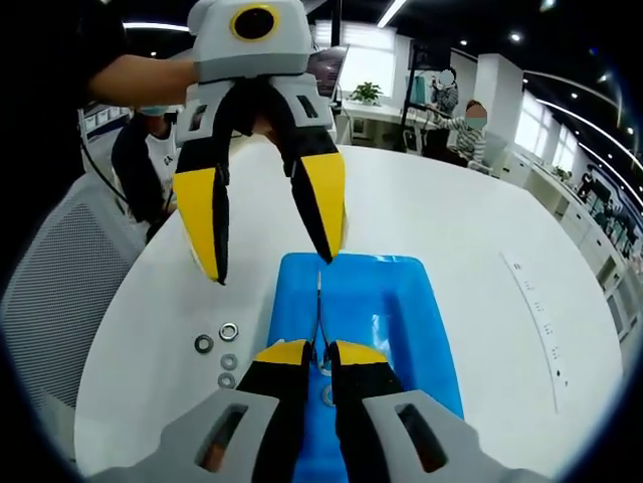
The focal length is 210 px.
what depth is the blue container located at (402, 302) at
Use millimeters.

approximately 191 millimeters

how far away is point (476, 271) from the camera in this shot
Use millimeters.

approximately 242 millimeters

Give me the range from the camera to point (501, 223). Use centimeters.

approximately 34.7 centimeters

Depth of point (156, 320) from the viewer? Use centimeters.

approximately 16.3 centimeters

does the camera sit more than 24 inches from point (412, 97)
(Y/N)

Y

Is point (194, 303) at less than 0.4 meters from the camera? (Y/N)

Y

